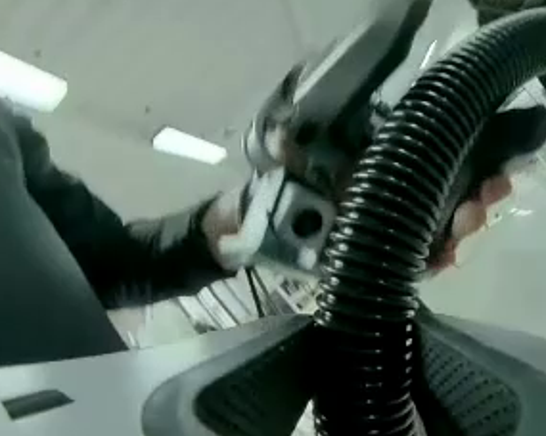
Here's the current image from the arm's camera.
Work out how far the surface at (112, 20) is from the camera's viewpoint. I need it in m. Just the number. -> 1.7
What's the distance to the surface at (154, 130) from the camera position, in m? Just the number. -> 3.0
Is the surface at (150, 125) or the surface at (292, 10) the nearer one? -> surface at (292, 10)
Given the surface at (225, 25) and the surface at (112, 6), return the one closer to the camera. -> surface at (112, 6)
